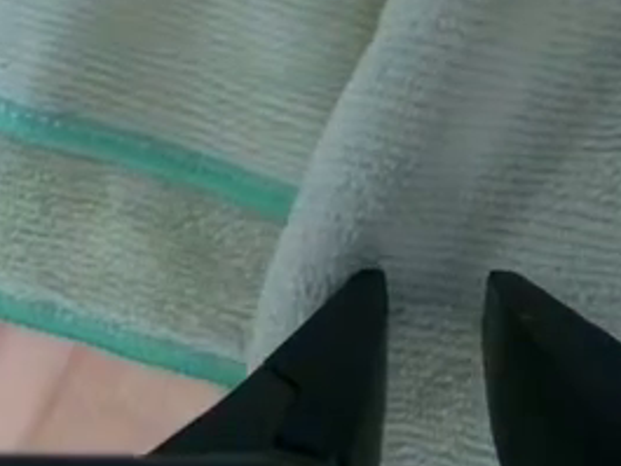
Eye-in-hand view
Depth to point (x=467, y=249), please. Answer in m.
0.118 m

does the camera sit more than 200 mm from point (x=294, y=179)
no

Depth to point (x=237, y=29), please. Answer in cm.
13.2 cm

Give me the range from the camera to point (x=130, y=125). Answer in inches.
5.4 in

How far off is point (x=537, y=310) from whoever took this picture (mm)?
86 mm

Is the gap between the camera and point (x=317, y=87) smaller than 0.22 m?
yes

